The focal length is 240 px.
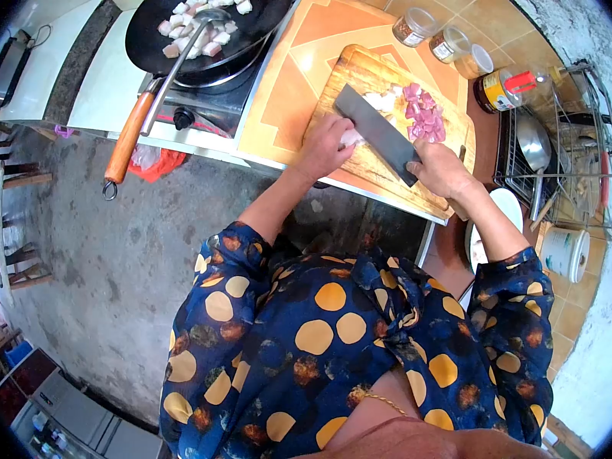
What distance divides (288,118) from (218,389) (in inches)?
16.86

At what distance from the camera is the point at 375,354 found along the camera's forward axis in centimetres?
17.7

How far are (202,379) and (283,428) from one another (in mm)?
75

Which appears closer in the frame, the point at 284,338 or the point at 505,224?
the point at 284,338

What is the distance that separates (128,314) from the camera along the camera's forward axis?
1111mm

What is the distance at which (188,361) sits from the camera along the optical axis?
6.28 inches

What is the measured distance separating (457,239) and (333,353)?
0.50 m

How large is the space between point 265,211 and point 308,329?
19.3 centimetres

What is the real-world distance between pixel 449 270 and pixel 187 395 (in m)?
0.62

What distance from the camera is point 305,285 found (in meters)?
0.24

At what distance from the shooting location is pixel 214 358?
0.17 metres

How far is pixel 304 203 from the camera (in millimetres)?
1171

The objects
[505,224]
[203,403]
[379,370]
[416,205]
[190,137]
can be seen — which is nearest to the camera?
[203,403]

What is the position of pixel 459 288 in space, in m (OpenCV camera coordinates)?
(0.367, 0.144, 0.466)

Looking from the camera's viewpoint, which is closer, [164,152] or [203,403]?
[203,403]

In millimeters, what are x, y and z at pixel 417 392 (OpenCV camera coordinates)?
(88, 130, 138)

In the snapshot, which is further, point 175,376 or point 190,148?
point 190,148

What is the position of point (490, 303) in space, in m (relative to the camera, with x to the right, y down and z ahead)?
(0.265, 0.108, 0.250)

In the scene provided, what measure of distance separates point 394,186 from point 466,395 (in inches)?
15.20

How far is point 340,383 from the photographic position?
0.15 metres

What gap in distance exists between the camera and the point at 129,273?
1076 millimetres

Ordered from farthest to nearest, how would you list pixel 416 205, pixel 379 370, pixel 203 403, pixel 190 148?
pixel 190 148 > pixel 416 205 > pixel 379 370 > pixel 203 403

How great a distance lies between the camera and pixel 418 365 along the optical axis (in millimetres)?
159
